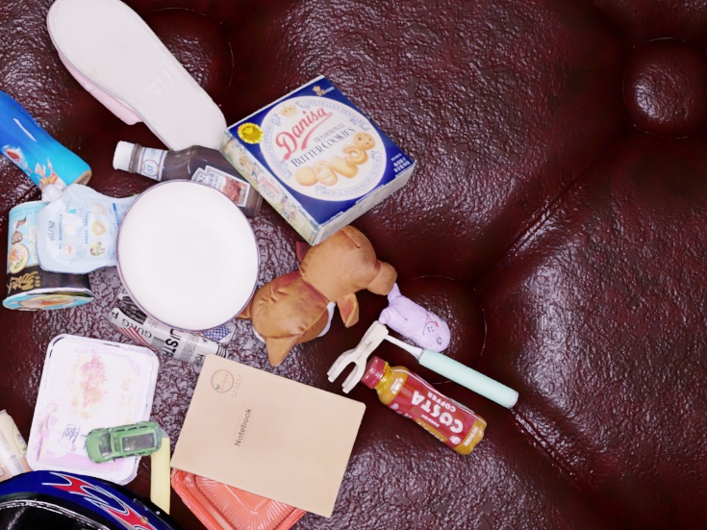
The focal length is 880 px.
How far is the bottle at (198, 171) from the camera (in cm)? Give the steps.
Opposite edges: (116, 147), (262, 199)
Physical size ≈ 20.1 cm
Size in pixels = √((262 − 116)² + (199 − 147)²) = 155 px
Depth = focal length × physical size ÷ size in pixels = 880 × 20.1 ÷ 155 = 114.1 cm
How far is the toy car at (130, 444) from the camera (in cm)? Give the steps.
Opposite edges: (85, 447), (165, 435)
Physical size ≈ 9.8 cm
Size in pixels = √((165 − 85)² + (447 − 435)²) = 81 px
Depth = focal length × physical size ÷ size in pixels = 880 × 9.8 ÷ 81 = 106.5 cm
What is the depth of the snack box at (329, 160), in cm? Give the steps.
Opposite edges: (265, 105), (369, 210)
Physical size ≈ 18.8 cm
Size in pixels = √((369 − 265)² + (210 − 105)²) = 148 px
Depth = focal length × physical size ÷ size in pixels = 880 × 18.8 ÷ 148 = 111.8 cm
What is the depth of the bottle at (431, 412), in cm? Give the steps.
Opposite edges: (366, 366), (480, 441)
Physical size ≈ 18.1 cm
Size in pixels = √((480 − 366)² + (441 − 366)²) = 136 px
Depth = focal length × physical size ÷ size in pixels = 880 × 18.1 ÷ 136 = 117.1 cm
